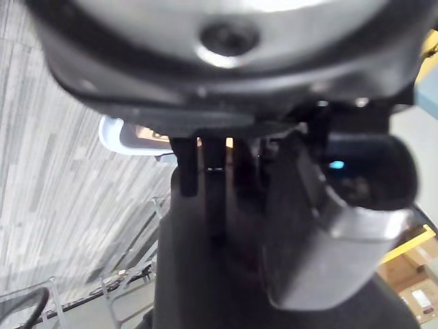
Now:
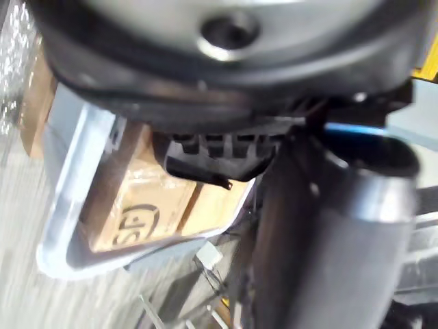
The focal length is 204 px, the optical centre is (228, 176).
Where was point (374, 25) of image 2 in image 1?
on the gripper
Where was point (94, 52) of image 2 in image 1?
on the gripper
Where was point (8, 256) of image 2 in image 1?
[42, 143]
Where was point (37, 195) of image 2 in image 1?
hidden
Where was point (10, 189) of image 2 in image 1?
[46, 80]
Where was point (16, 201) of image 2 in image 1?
[51, 93]
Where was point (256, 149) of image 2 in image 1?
on the gripper
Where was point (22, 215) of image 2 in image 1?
[56, 108]
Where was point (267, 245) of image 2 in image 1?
on the gripper
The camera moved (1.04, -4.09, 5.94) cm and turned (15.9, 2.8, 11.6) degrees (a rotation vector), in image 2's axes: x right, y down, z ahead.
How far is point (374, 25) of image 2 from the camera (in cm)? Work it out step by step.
Same point in image 1: it moves with the camera, so can't triangulate
Estimated depth ≈ 3.9 cm
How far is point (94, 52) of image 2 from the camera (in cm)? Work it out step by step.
Same point in image 1: it moves with the camera, so can't triangulate
Estimated depth ≈ 4.3 cm
